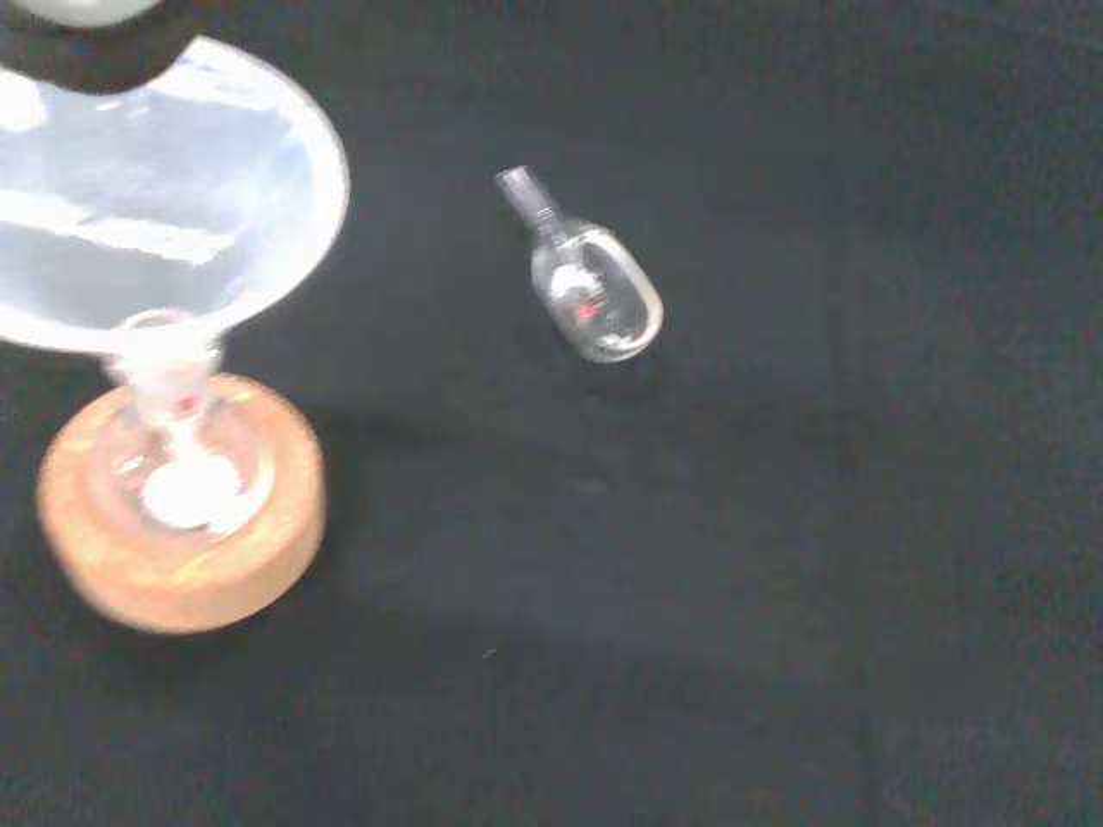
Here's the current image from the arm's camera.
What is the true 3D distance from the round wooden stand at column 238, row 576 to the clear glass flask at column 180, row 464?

0.037 meters

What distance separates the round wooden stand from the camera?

0.312 meters

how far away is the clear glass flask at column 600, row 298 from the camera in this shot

0.422 meters

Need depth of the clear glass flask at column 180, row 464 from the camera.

0.308 meters

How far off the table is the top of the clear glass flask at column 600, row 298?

0.026 meters

